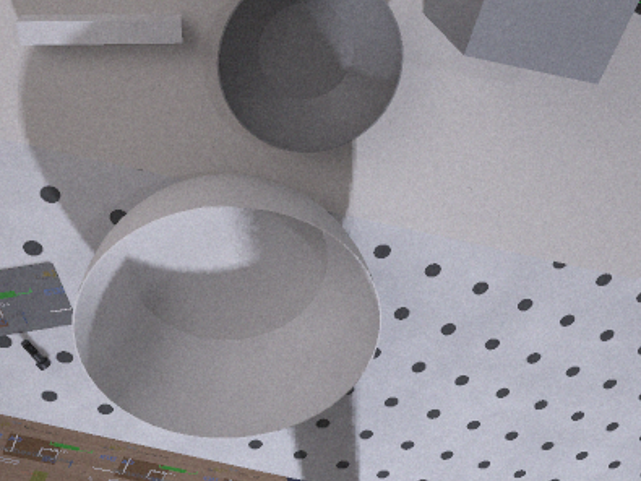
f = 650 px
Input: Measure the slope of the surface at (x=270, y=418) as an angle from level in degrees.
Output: 87°.
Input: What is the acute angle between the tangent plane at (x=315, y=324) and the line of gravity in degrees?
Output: 28°.
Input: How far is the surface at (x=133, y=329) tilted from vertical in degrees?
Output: 26°.
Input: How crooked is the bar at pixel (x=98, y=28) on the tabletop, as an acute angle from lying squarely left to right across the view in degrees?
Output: 2°.
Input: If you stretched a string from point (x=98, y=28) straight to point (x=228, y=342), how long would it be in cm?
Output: 23 cm.
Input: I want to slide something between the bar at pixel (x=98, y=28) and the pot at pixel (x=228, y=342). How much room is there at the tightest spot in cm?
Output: 7 cm.
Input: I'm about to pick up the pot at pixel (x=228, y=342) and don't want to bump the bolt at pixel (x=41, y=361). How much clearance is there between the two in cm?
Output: 8 cm.
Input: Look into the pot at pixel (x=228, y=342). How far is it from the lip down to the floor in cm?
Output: 7 cm.
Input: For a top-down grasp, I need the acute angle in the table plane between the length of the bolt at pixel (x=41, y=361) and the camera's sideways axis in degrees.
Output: 69°.
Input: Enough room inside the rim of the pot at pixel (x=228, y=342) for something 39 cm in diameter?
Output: No.
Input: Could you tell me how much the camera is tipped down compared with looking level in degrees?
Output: 56°.
